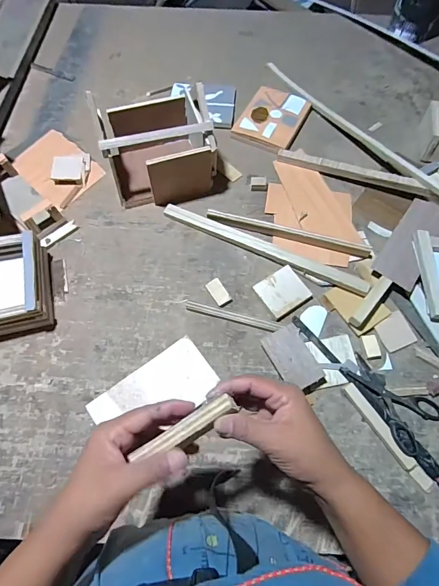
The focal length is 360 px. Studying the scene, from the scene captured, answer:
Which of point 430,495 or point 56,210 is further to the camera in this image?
point 56,210

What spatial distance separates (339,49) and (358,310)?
73.4 centimetres

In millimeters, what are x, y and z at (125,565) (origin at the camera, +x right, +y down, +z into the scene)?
(-81, 234, 308)

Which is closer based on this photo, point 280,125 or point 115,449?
point 115,449

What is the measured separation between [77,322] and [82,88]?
1.905 ft

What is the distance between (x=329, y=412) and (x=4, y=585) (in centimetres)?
41.6

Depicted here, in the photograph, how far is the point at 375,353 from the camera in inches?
22.11

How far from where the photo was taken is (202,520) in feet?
1.122

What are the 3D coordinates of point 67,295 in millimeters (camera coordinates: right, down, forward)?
(-253, 4, 599)

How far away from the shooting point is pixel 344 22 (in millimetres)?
968

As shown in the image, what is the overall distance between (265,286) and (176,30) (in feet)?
2.569

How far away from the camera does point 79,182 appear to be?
0.698 meters

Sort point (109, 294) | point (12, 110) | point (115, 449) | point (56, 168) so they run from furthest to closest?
point (12, 110) → point (56, 168) → point (109, 294) → point (115, 449)

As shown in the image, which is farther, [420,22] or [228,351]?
[420,22]

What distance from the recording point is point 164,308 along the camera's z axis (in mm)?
596

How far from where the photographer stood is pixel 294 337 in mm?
551

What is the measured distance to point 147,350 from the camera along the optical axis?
566mm

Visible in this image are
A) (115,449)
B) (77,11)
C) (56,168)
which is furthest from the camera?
(77,11)

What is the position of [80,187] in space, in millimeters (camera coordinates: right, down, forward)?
(-270, -205, 694)

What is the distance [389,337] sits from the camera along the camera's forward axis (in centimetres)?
58.3

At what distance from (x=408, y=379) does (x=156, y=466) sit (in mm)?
437

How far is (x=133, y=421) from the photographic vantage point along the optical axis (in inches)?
12.41

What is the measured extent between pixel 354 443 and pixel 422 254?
1.091 ft
